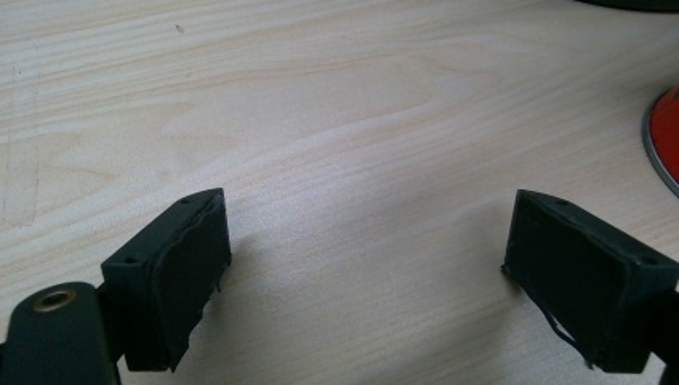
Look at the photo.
1. How much depth separates pixel (213,368) from pixel (45,56)? Answer in centimeters. Tell me briefly.
Roughly 5.3 cm.
2. How much depth separates pixel (61,276) from pixel (77,138)? Answer in centimeters. Tell me briefly.
Roughly 2.4 cm.
3. Give the depth of pixel (132,119) relative to the camera. Answer in centimeters. Tell me briefly.
Estimated at 14.0 cm.
4. Let me check the distance from pixel (132,119) to pixel (77,138). Answer in centimeters. Tell me briefly.
Around 2.1 cm, point to point.
5. Distance of pixel (415,170) from the lens? Answer in centimeters. Tell me briefly.
About 13.3 cm from the camera.
6. Say the depth of pixel (26,233). Answer in centimeters. Tell me briefly.
About 11.5 cm from the camera.
7. Pixel (415,170) from pixel (213,368), distance? Answer in centimeters. Tell me briefly.
~9.5 cm
